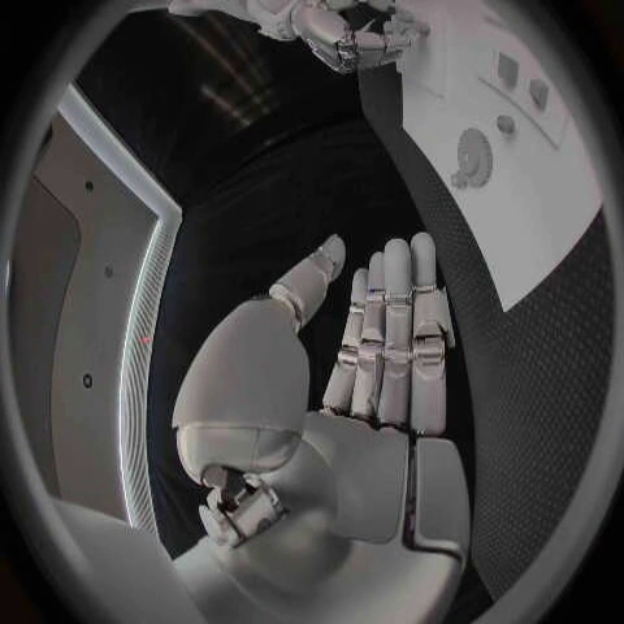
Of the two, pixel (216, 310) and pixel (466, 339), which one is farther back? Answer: pixel (216, 310)
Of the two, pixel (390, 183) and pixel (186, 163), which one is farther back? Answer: pixel (186, 163)
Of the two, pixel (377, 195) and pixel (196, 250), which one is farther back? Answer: pixel (196, 250)
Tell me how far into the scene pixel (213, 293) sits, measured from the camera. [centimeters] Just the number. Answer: 78
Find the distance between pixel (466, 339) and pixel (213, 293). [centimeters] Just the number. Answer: 92
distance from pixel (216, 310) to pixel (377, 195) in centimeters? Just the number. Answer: 76
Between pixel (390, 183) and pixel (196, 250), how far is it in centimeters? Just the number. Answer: 108
